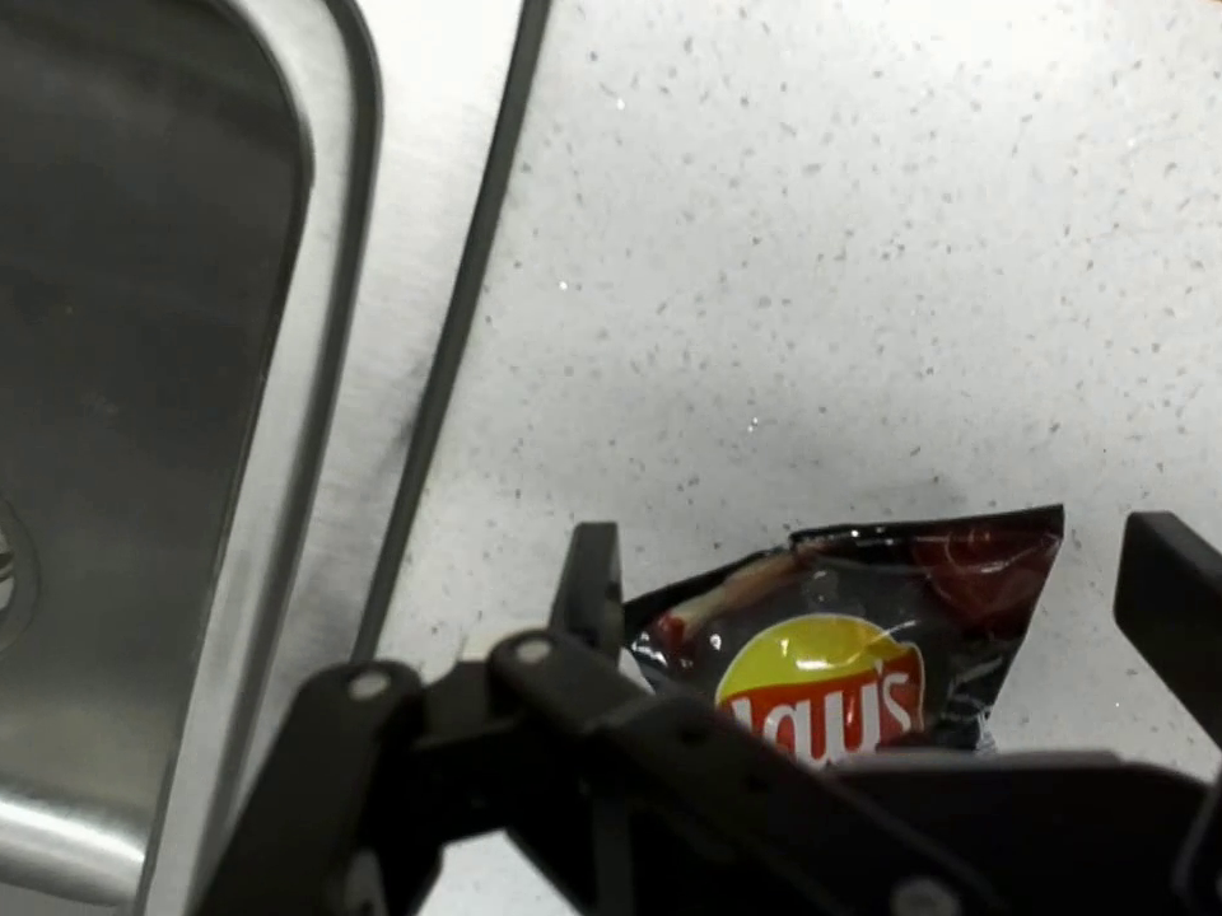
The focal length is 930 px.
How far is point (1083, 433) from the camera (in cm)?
27.0
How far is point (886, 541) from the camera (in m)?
0.24
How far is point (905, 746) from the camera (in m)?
0.23
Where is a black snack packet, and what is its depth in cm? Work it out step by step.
Position in the image: (842, 638)
Edge pixels: (640, 664), (1027, 626)
Size in pixels = √((1027 - 640)² + (664 - 626)²) = 389 px
Real size ≈ 10.1 cm
Depth = focal length · real size / size in pixels = 930 · 10.1 / 389 = 24.1 cm
